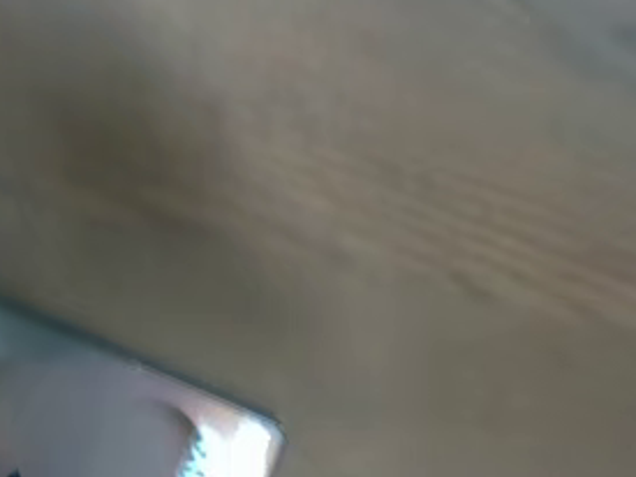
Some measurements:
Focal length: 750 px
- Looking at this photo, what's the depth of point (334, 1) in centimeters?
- The camera's distance to point (334, 1) comes out to 46.6 cm.
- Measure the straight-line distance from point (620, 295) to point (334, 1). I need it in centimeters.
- Straight-line distance, point (620, 295) to point (334, 1): 26.2 cm.
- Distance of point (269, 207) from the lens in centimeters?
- From the viewpoint of this photo, point (269, 207) is 39.7 cm away.
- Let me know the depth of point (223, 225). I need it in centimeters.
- From where the picture was taken, point (223, 225) is about 38.3 cm away.
